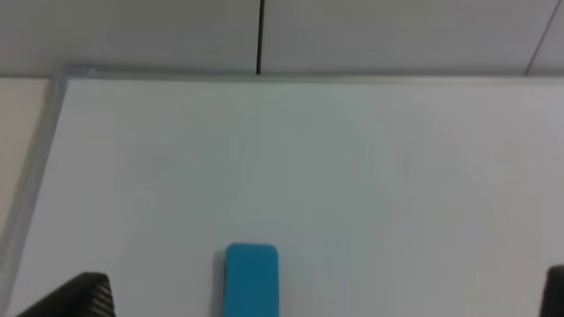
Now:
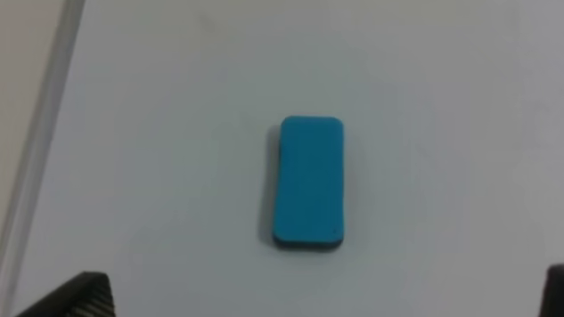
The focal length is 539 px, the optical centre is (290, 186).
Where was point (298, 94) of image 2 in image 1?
[239, 220]
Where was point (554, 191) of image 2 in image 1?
[452, 300]
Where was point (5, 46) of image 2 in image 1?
out of view
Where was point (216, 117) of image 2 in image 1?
[169, 241]
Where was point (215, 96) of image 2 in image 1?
[167, 222]
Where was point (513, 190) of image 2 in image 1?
[419, 300]
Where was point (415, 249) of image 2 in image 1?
out of view
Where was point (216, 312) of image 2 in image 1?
out of view
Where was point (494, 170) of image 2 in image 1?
[403, 283]
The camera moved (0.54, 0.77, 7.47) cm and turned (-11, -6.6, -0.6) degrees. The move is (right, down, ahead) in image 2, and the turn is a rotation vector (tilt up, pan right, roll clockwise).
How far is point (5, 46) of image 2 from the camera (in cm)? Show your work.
Match in image 1: out of view, so can't triangulate
Depth by eye ≈ 46.0 cm
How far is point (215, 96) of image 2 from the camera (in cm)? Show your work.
Match in image 1: (167, 222)
Lens distortion: small
Without the rotation = (167, 222) rotated by (11, 6.6, 0.6) degrees = (231, 117)
Parallax in y = 117 - 96 = 21 px
Pixels from centre = 117 - 186 = -69 px
Depth = (focal length × move down - pixels from centre × move ahead) / parallax = (539 × 0.77 - (-69) × 7.47) / 21 = (415.03 - (-515.43)) / 21 = 930.46 / 21 = 44.3 cm
